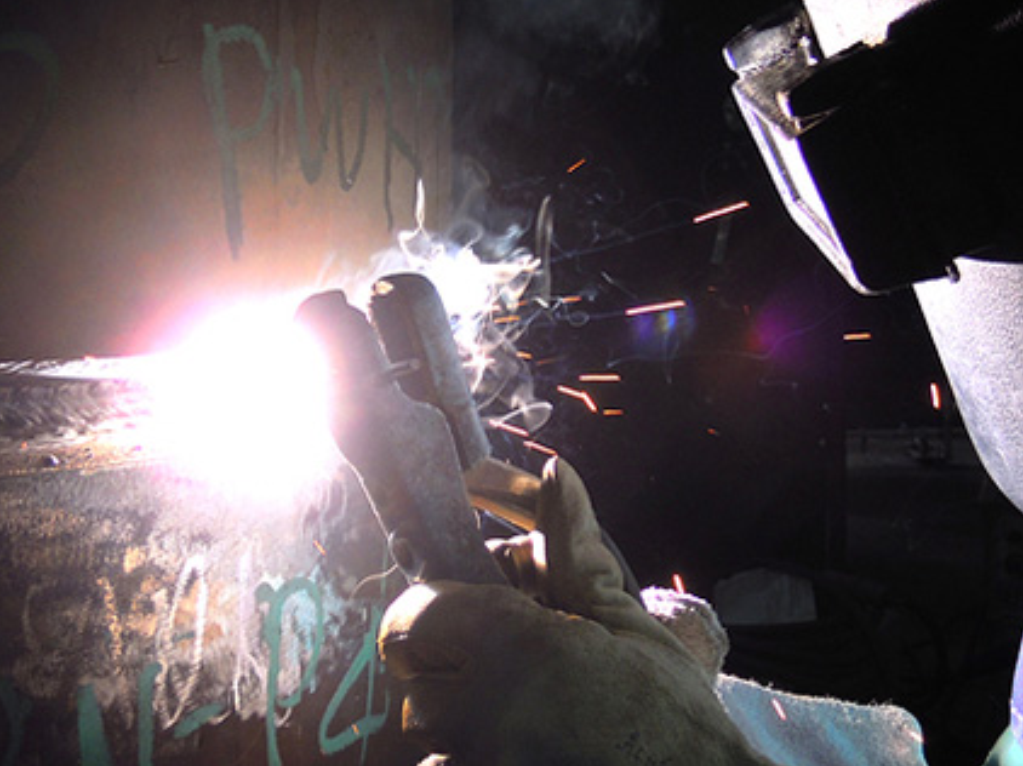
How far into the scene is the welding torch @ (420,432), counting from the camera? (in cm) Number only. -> 55
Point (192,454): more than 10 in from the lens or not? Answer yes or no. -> Yes.
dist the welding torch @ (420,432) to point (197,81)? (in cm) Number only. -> 21
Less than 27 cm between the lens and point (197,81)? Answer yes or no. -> No.
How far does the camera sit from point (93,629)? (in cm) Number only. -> 56
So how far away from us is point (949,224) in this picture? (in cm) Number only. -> 48
